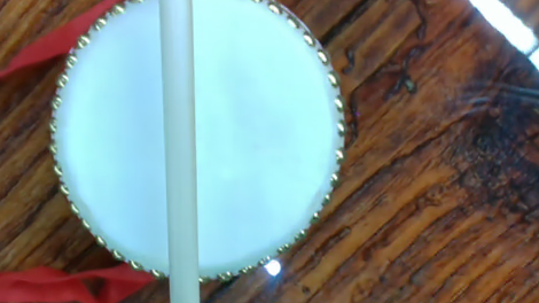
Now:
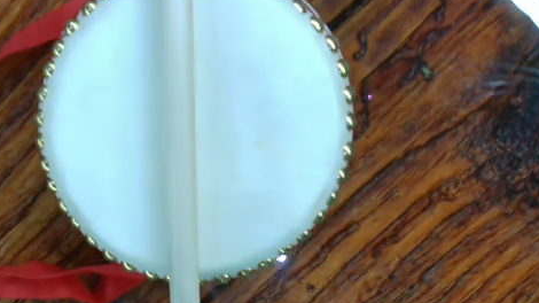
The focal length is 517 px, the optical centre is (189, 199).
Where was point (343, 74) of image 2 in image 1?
[334, 84]
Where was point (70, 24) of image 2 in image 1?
[82, 39]
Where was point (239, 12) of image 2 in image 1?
[238, 27]
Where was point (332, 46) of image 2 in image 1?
[323, 59]
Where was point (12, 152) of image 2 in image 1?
[19, 161]
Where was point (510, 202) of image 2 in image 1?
[492, 207]
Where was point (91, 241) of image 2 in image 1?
[100, 241]
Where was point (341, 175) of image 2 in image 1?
[334, 177]
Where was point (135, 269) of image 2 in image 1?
[142, 267]
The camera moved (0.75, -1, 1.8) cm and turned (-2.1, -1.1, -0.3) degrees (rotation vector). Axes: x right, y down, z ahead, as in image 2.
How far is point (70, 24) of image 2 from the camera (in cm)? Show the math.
In image 1: (82, 39)
Lens distortion: small
Without the rotation = (82, 39) rotated by (2.1, 1.1, 0.3) degrees = (92, 18)
Parallax in x = 92 - 70 = 22 px
Pixels from centre = 92 - 189 = -97 px
Depth = (focal length * move right - pixels from centre * move ahead) / parallax = (517 * 0.75 - (-97) * 1.8) / 22 = (387.75 - (-174.6)) / 22 = 562.35 / 22 = 25.6 cm
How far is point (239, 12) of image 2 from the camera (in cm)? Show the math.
In image 1: (238, 27)
Lens distortion: small
Without the rotation = (238, 27) rotated by (2.1, 1.1, 0.3) degrees = (250, 6)
Parallax in x = 250 - 239 = 11 px
Pixels from centre = 250 - 189 = 61 px
Depth = (focal length * move right - pixels from centre * move ahead) / parallax = (517 * 0.75 - 61 * 1.8) / 11 = (387.75 - 109.8) / 11 = 277.95 / 11 = 25.3 cm
